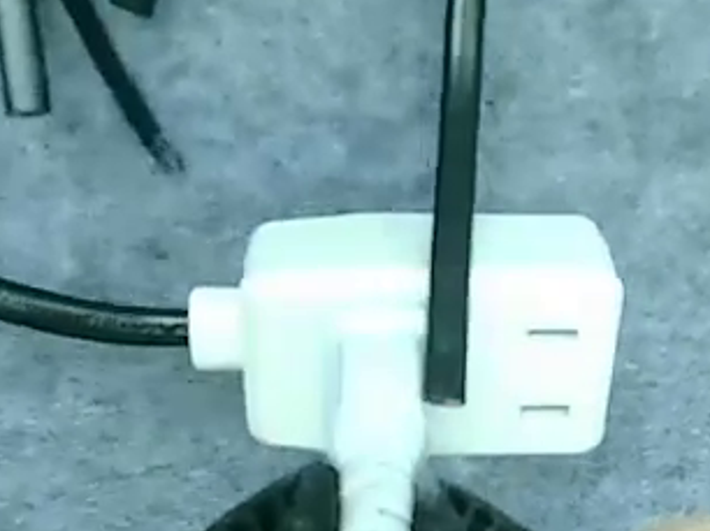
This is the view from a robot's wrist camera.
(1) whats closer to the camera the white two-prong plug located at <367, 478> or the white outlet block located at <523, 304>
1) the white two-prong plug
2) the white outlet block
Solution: 1) the white two-prong plug
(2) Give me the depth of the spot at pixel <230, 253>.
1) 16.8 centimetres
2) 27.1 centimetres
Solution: 1) 16.8 centimetres
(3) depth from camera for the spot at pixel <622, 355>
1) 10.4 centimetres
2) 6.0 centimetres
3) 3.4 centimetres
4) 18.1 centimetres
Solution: 4) 18.1 centimetres
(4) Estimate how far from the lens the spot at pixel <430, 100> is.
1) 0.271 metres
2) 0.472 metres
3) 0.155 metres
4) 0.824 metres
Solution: 3) 0.155 metres
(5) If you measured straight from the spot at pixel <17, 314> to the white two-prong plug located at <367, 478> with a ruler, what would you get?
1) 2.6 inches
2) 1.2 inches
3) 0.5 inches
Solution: 1) 2.6 inches
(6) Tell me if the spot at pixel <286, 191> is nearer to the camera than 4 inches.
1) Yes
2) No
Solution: 2) No
